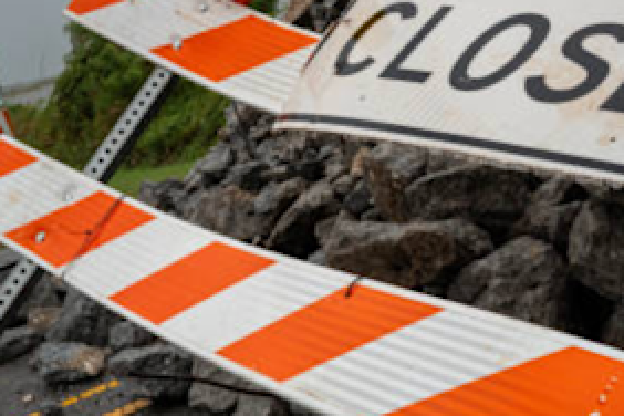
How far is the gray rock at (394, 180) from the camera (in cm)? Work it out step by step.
Edges: (395, 144), (395, 221)
Physical span ≈ 33.5 cm
Span in pixels = 221 - 144 = 77 px
Focal length ≈ 720 px
Depth = focal length · physical span / span in pixels = 720 · 33.5 / 77 = 313.2 cm
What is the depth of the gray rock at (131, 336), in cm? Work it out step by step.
Edges: (107, 346), (152, 335)
Physical span ≈ 25.3 cm
Span in pixels = √((152 - 107)² + (346 - 335)²) = 46 px
Depth = focal length · physical span / span in pixels = 720 · 25.3 / 46 = 396.0 cm
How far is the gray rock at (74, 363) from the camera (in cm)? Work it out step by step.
Edges: (32, 362), (106, 365)
Physical span ≈ 40.0 cm
Span in pixels = √((106 - 32)² + (365 - 362)²) = 74 px
Depth = focal length · physical span / span in pixels = 720 · 40.0 / 74 = 389.2 cm
